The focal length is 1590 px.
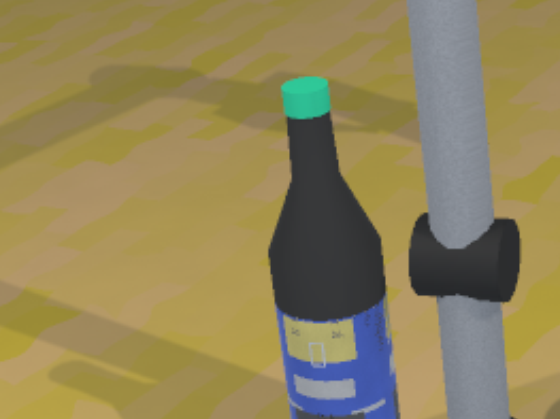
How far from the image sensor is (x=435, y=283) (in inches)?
40.55

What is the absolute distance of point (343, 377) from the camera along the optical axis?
41.73 inches

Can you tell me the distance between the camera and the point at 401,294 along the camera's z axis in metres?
1.378

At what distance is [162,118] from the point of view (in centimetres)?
183.7

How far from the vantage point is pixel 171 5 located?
2235 millimetres

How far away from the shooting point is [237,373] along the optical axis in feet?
4.239
